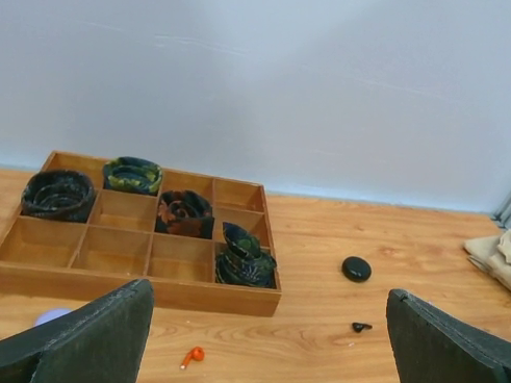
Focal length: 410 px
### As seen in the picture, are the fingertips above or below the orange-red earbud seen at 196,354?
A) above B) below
A

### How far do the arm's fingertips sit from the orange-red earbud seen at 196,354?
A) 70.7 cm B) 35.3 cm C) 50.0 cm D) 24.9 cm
B

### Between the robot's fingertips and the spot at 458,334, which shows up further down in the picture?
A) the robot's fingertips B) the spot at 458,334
B

